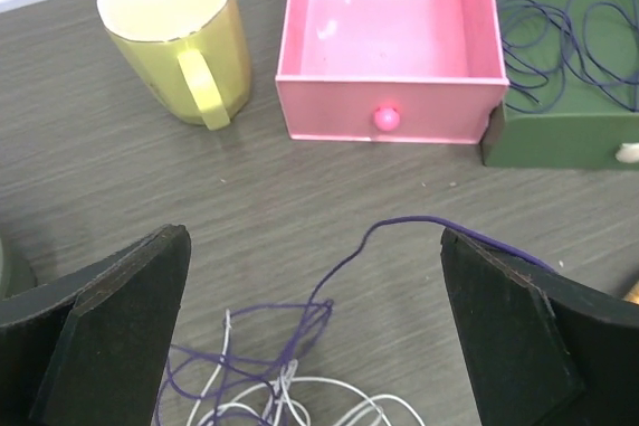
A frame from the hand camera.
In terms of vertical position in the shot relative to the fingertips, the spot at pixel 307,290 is further down.
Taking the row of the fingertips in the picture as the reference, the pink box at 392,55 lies above it.
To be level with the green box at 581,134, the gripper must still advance 0.12m.
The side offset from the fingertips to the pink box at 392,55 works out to 0.06m right.
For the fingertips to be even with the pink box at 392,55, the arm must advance 0.25m.
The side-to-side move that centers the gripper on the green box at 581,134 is 0.17m right.
